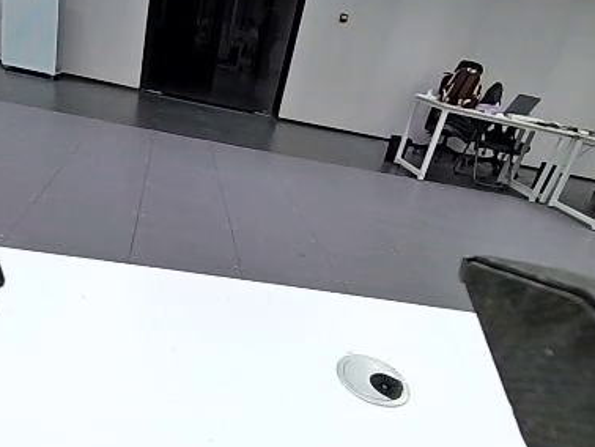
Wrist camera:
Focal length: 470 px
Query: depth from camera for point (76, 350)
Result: 0.334 m
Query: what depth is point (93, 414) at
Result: 0.285 m
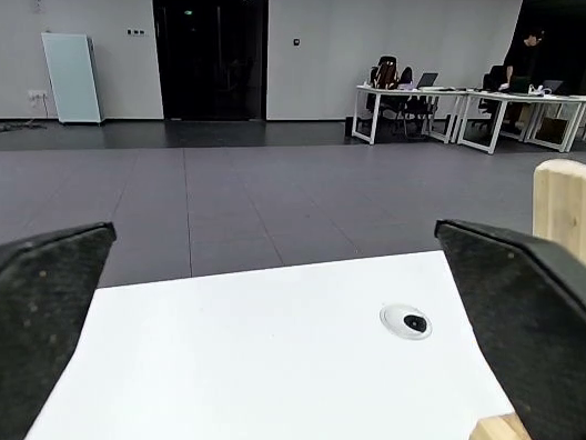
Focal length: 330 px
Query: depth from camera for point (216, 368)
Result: 0.336 m
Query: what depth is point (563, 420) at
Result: 0.054 m
